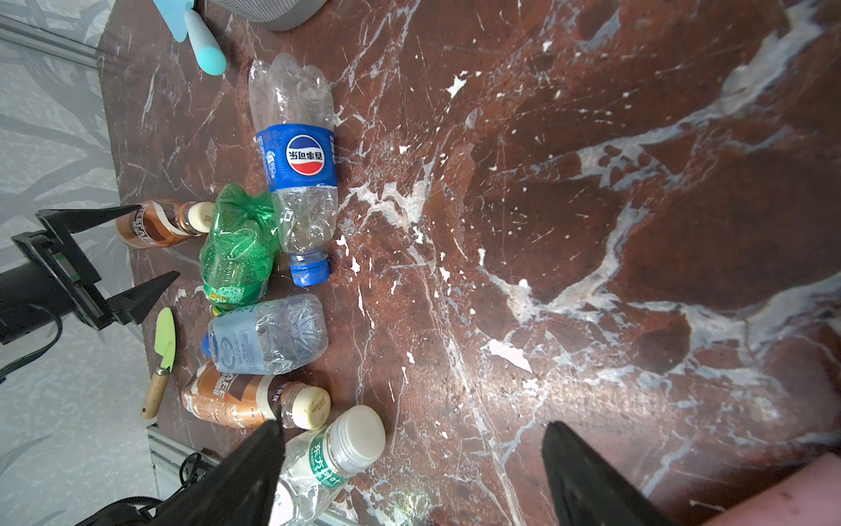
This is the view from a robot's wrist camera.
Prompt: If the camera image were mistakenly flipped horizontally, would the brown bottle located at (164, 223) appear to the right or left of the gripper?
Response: right

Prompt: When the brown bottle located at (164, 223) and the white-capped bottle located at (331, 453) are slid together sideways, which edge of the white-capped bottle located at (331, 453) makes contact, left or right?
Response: left

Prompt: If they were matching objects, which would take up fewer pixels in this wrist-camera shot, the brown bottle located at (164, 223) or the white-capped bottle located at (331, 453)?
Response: the brown bottle

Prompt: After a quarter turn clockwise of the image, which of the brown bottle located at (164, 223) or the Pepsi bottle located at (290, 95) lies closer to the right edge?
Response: the Pepsi bottle

